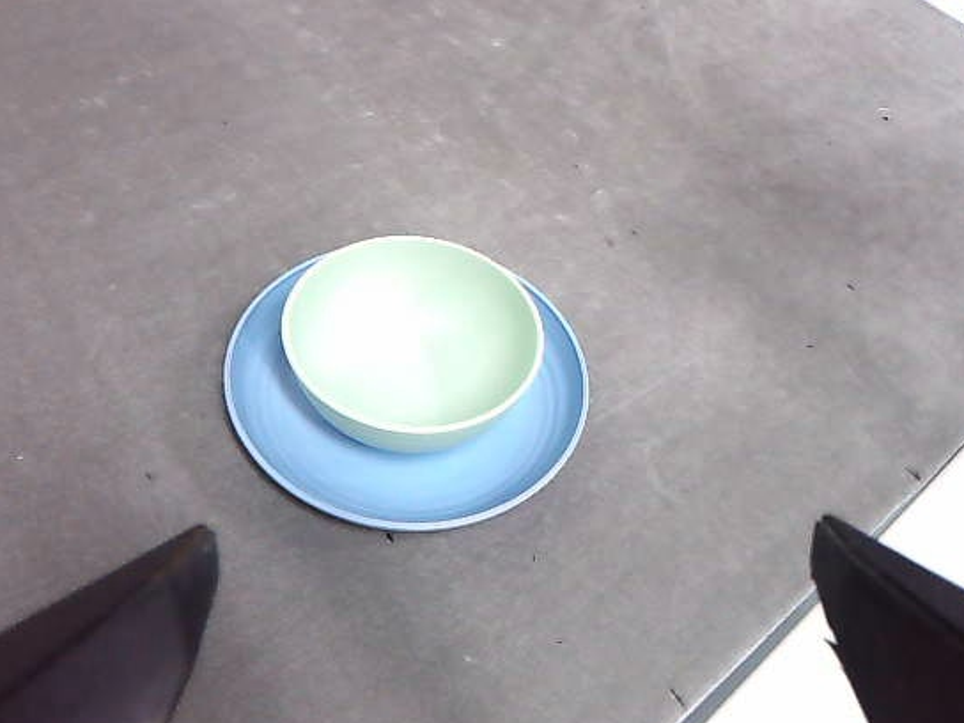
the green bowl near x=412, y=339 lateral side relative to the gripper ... Left.
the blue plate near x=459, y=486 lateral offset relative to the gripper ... Left: 3.2 centimeters.
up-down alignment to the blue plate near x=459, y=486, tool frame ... Down: 14.7 centimeters.
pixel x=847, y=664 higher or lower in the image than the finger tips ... Lower.
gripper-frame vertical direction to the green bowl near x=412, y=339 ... Down.
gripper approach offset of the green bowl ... 34.9 centimeters.
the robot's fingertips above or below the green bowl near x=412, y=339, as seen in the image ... Below.
